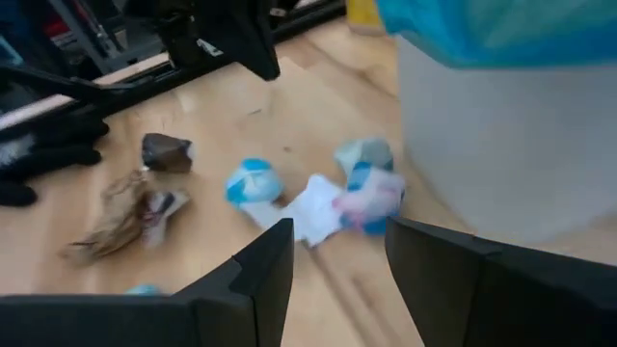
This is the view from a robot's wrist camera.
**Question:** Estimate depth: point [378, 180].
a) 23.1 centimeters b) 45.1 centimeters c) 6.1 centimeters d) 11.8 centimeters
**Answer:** a) 23.1 centimeters

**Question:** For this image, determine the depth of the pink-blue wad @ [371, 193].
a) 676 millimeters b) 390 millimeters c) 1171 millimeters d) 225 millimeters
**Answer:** d) 225 millimeters

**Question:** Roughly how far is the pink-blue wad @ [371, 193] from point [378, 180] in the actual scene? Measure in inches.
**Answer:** 0.5 inches

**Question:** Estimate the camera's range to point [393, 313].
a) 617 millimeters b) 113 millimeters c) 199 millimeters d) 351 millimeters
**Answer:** c) 199 millimeters

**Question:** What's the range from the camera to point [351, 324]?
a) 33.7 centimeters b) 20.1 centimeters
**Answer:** b) 20.1 centimeters

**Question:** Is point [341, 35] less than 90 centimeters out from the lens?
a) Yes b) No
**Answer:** a) Yes

